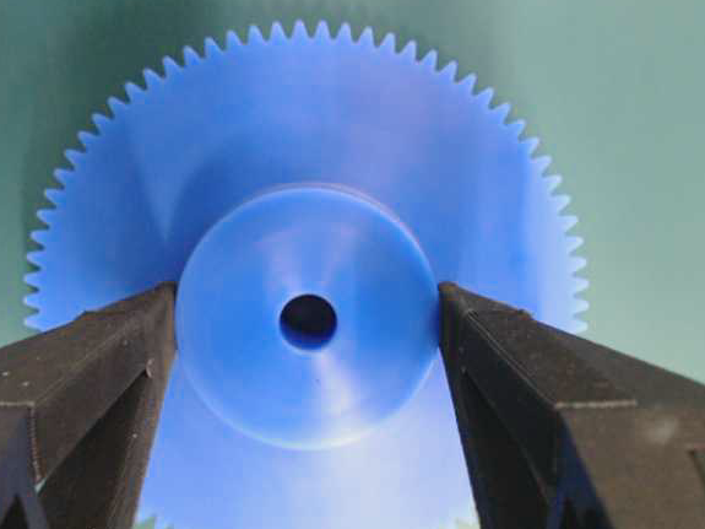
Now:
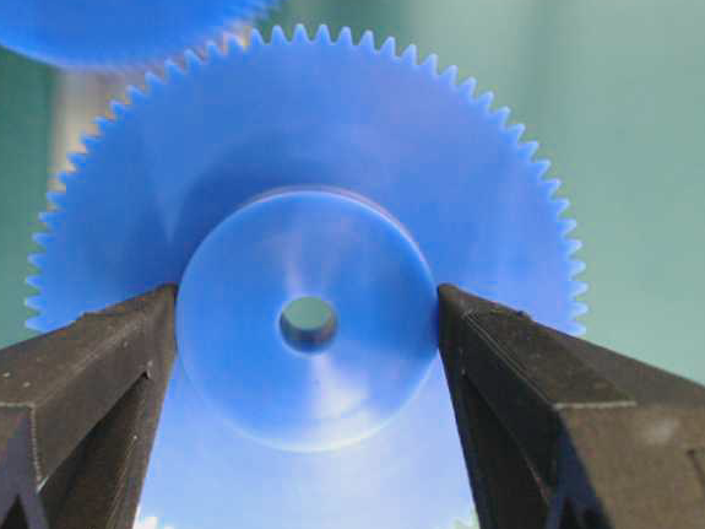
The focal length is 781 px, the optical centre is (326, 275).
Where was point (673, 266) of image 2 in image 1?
[683, 135]
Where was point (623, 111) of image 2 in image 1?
out of view
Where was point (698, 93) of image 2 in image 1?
out of view
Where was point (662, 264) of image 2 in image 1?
[666, 131]
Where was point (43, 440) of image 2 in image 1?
on the gripper
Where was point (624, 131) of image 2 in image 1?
out of view
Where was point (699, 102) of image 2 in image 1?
out of view
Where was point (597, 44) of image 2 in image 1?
out of view
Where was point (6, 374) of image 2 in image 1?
on the gripper
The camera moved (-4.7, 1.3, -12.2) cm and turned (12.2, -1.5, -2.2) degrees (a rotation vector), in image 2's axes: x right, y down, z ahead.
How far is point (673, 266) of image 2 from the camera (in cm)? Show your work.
In image 1: (683, 135)
Lens distortion: small
Without the rotation = (683, 135) rotated by (-12.2, 1.5, 2.2) degrees = (705, 316)
Shift in y = 316 - 266 = 50 px
Pixels from centre = 316 - 275 = 41 px
Depth = (focal length * move down - pixels from centre * move ahead) / shift = (781 * 1.3 - 41 * (-12.2)) / 50 = (1015.3 - (-500.2)) / 50 = 1515.5 / 50 = 30.3 cm
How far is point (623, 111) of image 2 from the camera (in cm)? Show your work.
In image 1: out of view, so can't triangulate
Depth by eye ≈ 31.0 cm
